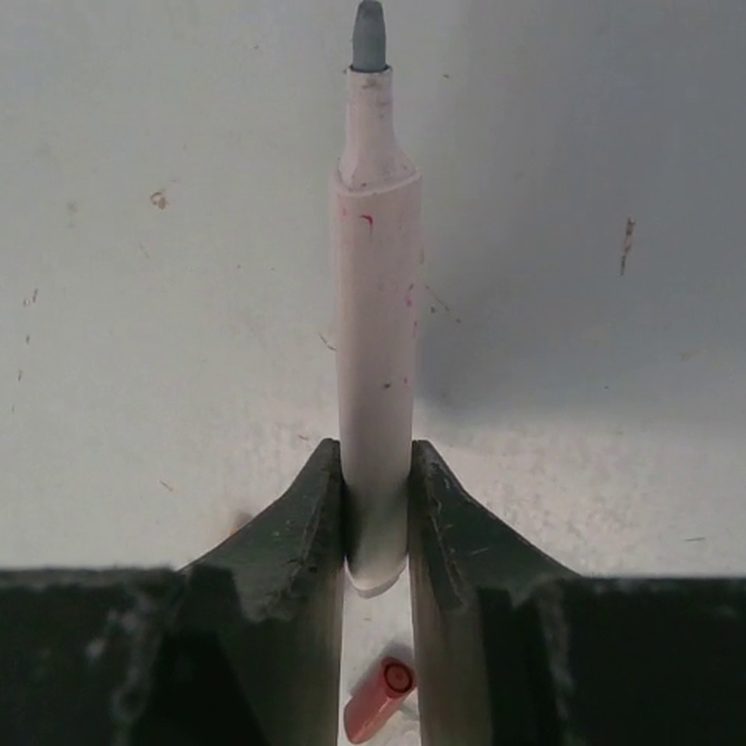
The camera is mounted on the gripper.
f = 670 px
Question: Looking at this photo, what's the depth of the white pen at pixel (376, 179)? Say it as you would aloud.
Answer: Eight centimetres

